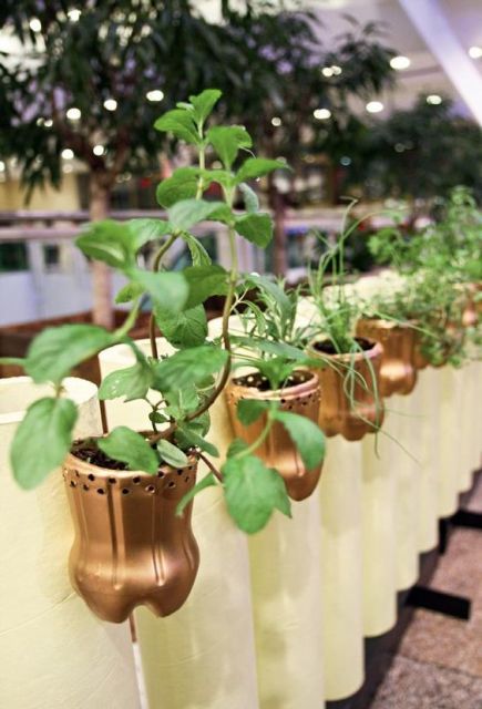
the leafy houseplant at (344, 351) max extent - 26.5 cm.
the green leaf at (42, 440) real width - 3.7 cm.
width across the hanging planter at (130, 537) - 9.5 cm.
